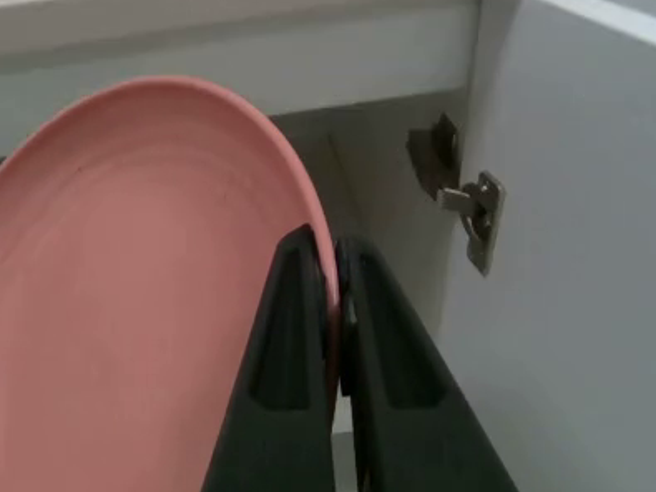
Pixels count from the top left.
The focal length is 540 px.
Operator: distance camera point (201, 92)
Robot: The camera is 5.6 inches from point (201, 92).
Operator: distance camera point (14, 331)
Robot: The camera is 6.6 inches from point (14, 331).
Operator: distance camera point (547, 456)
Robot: The camera is 11.2 inches from point (547, 456).
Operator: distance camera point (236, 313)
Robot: The camera is 5.4 inches from point (236, 313).
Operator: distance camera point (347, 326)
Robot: The camera is 3.7 inches from point (347, 326).
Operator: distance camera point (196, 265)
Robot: The camera is 5.8 inches from point (196, 265).
